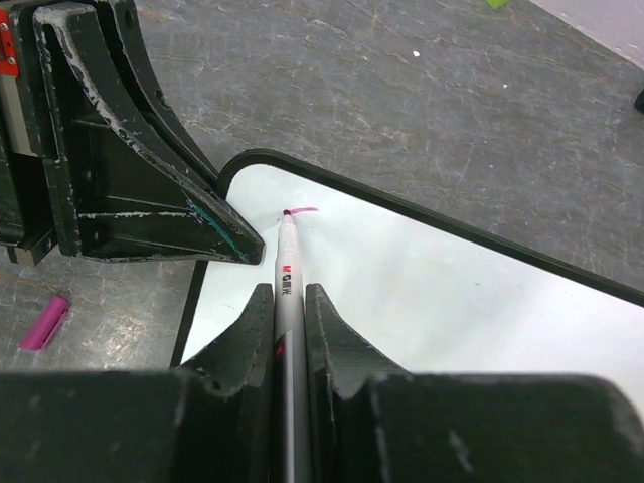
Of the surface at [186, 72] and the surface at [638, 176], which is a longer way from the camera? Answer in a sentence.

The surface at [638, 176] is more distant.

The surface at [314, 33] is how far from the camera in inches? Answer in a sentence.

The depth is 16.7 inches.

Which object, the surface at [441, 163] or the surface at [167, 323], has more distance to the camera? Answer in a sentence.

The surface at [441, 163] lies farther out.

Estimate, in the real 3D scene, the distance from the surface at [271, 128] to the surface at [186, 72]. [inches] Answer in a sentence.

They're about 3.6 inches apart.

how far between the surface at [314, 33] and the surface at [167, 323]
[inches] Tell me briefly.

Around 12.0 inches.

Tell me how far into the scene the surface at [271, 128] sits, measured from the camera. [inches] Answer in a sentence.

The surface at [271, 128] sits about 15.2 inches away.

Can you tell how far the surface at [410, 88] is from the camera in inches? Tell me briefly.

Looks like 16.9 inches.

